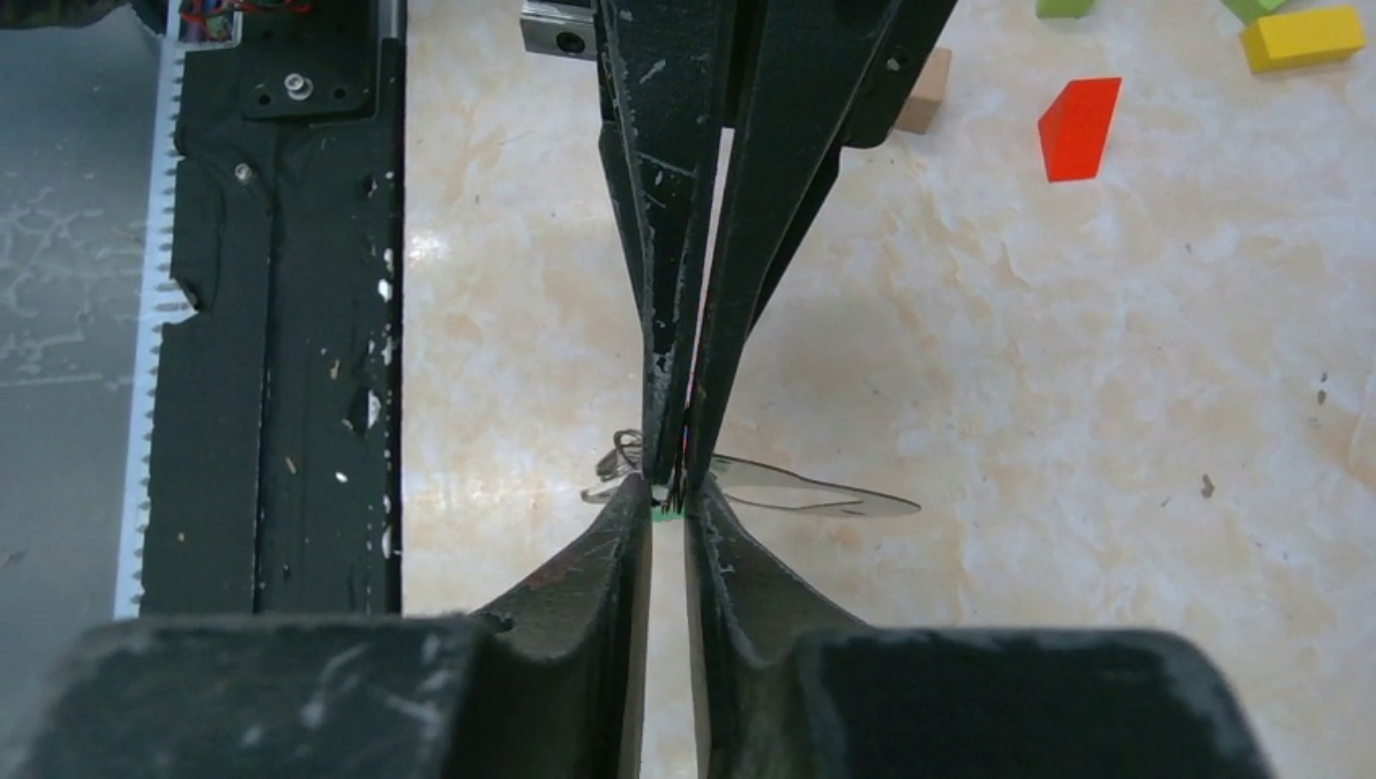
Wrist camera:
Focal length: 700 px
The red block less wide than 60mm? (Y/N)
Y.
